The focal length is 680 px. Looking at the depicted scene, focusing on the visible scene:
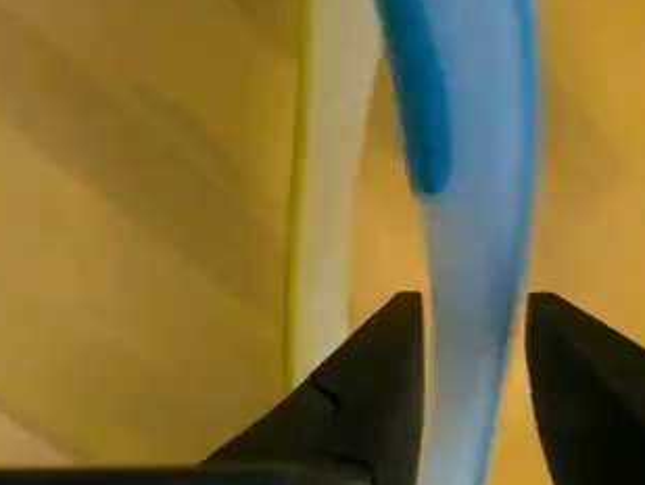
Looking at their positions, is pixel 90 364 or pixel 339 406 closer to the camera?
pixel 339 406

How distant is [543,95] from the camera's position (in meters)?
0.134

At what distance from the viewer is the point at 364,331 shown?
9.0cm

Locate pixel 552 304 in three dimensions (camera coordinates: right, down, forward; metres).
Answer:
(0.034, 0.009, 0.096)

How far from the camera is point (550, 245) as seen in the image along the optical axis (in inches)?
5.92

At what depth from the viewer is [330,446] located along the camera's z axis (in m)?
0.062

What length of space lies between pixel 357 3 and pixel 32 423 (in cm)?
11.0

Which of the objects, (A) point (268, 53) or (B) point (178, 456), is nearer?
(A) point (268, 53)

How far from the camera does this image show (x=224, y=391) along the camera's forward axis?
15.5cm

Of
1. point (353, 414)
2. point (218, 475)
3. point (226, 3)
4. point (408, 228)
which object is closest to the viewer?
point (218, 475)

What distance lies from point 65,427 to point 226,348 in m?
0.038

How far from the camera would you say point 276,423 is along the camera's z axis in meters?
0.067

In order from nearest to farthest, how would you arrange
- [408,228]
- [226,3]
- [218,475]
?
[218,475] → [226,3] → [408,228]

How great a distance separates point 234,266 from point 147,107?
0.118 feet

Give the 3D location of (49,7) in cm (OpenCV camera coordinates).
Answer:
(-4.6, -4.0, 12.0)

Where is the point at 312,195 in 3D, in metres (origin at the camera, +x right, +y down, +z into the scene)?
(-0.002, -0.010, 0.138)

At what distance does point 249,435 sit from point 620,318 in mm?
126

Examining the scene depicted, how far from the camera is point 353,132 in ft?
0.440

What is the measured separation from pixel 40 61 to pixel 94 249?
0.037 metres

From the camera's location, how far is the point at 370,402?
7.0 centimetres

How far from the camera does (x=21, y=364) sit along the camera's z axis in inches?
5.85
